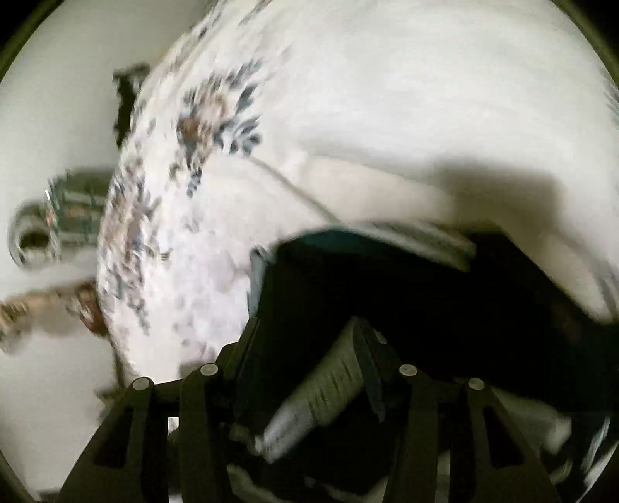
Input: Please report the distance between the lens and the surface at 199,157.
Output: Around 25.9 cm
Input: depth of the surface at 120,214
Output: Around 41.6 cm
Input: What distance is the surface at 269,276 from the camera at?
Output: Around 15.7 cm
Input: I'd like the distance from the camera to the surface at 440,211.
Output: Around 14.6 cm
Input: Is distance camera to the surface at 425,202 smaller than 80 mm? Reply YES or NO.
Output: NO
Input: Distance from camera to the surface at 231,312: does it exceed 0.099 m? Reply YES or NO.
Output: YES
